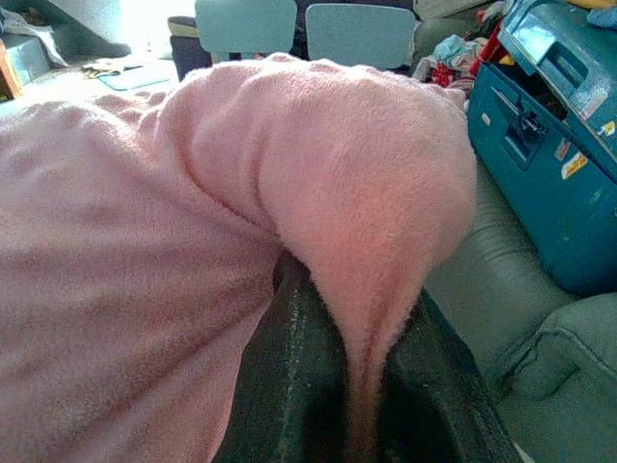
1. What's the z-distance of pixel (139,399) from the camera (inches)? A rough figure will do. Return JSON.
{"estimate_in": 4}
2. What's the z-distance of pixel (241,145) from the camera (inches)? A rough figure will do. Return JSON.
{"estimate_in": 4}
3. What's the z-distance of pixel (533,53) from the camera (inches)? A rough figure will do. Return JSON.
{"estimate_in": 30}
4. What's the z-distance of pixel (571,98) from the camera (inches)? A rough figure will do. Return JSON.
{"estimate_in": 25}
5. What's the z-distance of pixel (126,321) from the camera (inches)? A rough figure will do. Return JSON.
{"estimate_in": 4}
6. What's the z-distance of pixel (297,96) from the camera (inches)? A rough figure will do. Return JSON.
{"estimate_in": 3}
